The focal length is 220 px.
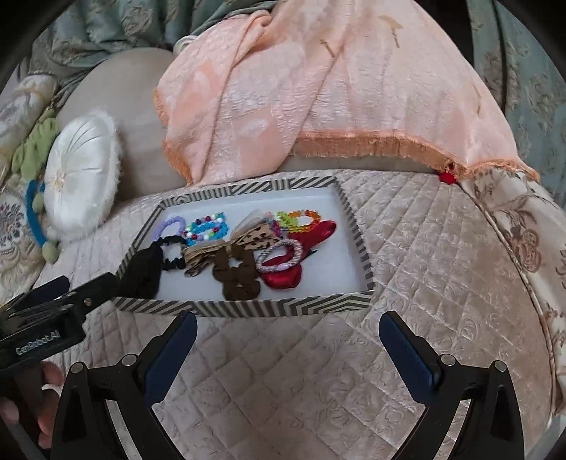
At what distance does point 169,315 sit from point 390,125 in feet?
1.628

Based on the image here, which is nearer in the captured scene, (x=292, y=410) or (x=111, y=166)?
(x=292, y=410)

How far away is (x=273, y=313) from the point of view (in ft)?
0.690

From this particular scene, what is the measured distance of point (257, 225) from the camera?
0.277m

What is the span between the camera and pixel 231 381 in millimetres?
171

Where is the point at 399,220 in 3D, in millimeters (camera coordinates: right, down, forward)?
(177, -47, 302)

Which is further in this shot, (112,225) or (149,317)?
(112,225)

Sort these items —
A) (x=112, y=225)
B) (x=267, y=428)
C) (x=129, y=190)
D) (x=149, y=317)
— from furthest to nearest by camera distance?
(x=129, y=190) > (x=112, y=225) > (x=149, y=317) > (x=267, y=428)

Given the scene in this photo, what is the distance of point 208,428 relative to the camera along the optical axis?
136 millimetres

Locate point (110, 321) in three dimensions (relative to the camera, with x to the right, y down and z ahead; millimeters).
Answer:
(-249, 101, 225)

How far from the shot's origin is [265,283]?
235 millimetres

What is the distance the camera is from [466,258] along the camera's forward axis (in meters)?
0.233

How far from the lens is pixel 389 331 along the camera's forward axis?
0.095 meters

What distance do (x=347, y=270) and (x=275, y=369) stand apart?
5.40 inches

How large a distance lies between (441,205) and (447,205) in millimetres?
20

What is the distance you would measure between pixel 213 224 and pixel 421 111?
0.477 m

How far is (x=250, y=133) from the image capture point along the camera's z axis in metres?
0.396
